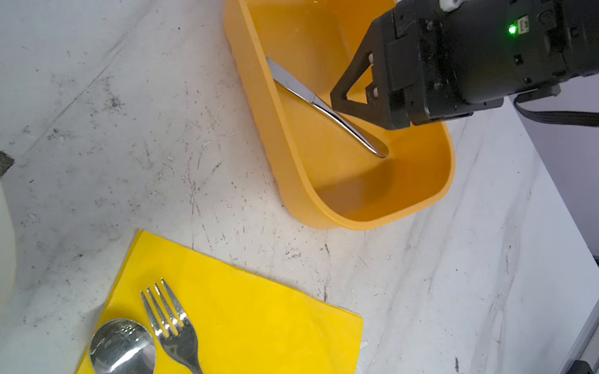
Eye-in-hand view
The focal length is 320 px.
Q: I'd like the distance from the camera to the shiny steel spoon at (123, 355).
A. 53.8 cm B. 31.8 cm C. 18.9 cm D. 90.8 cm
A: C
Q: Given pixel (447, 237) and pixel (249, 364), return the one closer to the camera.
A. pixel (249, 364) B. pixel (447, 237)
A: A
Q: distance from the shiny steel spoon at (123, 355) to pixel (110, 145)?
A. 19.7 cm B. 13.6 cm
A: B
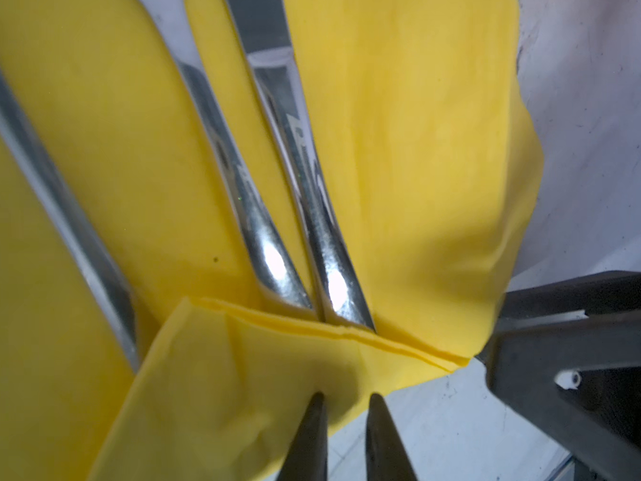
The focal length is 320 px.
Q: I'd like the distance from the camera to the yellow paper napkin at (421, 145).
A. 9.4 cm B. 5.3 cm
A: A
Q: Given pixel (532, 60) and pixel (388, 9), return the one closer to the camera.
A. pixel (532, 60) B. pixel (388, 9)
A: B
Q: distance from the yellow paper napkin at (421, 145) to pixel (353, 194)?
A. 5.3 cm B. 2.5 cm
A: B
